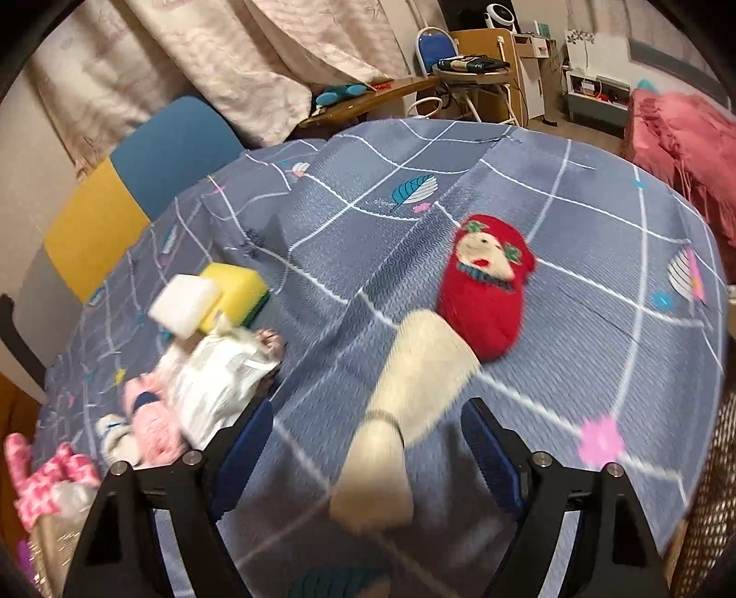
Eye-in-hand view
The surface at (389,244) appears at a camera distance of 9.6 inches.
The surface at (364,494) appears at a camera distance of 3.9 inches.
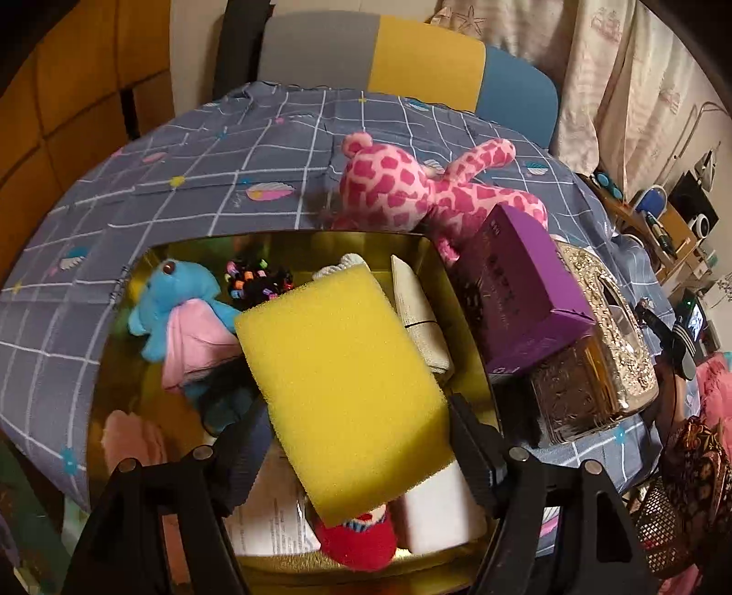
The surface at (320,455) appears at a camera distance of 3.8 inches.
The surface at (354,469) appears at a camera distance of 3.7 inches.
